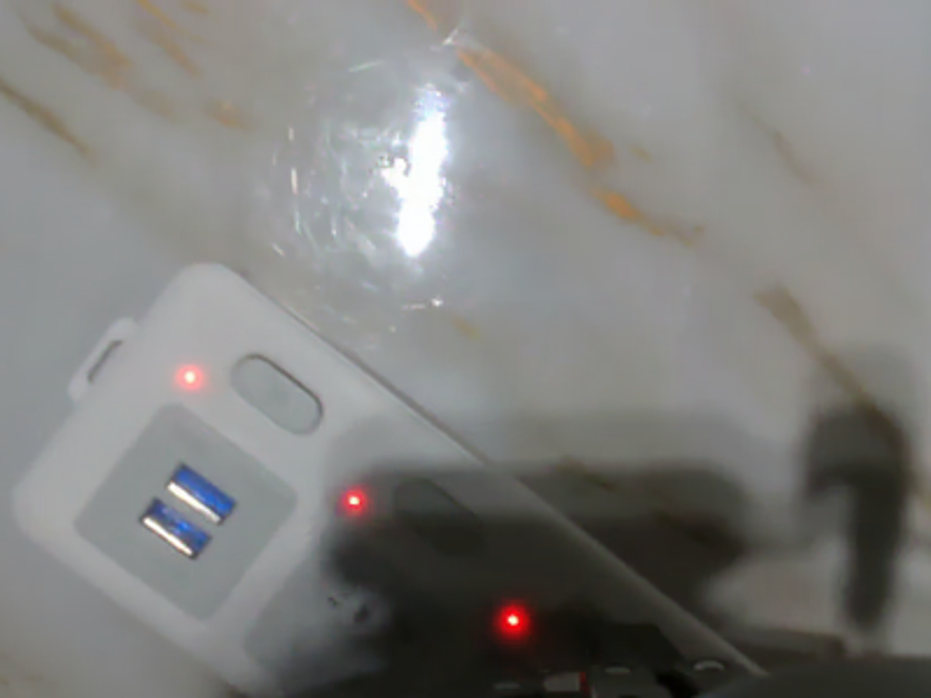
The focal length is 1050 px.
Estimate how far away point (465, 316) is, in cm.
24.9
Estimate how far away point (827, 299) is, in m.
0.254
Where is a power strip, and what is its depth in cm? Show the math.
Location: (190, 489)
Edge pixels: (211, 666), (406, 404)
Span in the image = √((406 − 211)² + (666 − 404)²) = 327 px
Real span ≈ 6.9 cm
Distance from the camera = focal length × real span ÷ span in the image = 1050 × 6.9 ÷ 327 = 22.2 cm
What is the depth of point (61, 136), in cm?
24.1
